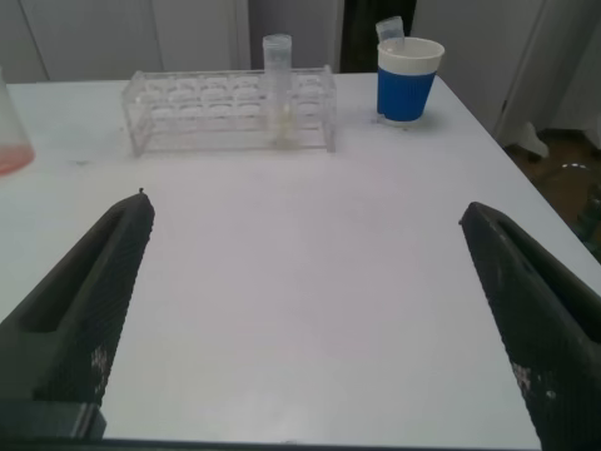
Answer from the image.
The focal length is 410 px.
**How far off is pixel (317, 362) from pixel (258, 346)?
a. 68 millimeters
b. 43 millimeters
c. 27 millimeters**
b.

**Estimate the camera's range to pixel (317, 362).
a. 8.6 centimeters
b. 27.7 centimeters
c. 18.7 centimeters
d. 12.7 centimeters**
b.

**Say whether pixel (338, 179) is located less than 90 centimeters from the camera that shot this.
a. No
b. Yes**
b.

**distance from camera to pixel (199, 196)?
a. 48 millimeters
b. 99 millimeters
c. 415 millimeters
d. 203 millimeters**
c.

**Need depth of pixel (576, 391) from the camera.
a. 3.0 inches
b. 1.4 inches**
a.

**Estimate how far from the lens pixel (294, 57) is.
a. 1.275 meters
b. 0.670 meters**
a.

